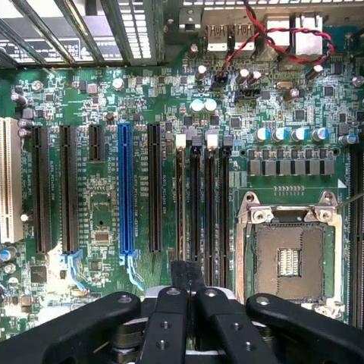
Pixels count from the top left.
How far away does the blue socket at <123, 189> sit from the point where this was shot?
[A] 12.4 cm
[B] 7.5 cm
[C] 20.6 cm
C
What depth does the camera see the spot at <66, 154> at?
[A] 20.2 cm
[B] 6.1 cm
[C] 36.8 cm
[D] 11.1 cm
A
Is it more than 10 cm from the camera to the motherboard at <101, 92>?
[A] Yes
[B] No
A
What's the distance from my viewpoint to the bare processor socket at <291, 257>?
[A] 21.8 cm
[B] 46.4 cm
A
The blue socket at <123, 189> is how far from the bare processor socket at <291, 257>?
[A] 23.8 cm
[B] 43.9 cm
[C] 80.9 cm
[D] 12.9 cm
D
From the camera, how far is the spot at <280, 28>?
[A] 5.9 cm
[B] 25.1 cm
[C] 15.5 cm
[D] 9.6 cm
C
Tell me the distance from the viewpoint to the spot at <351, 32>.
[A] 10.9 cm
[B] 21.2 cm
B
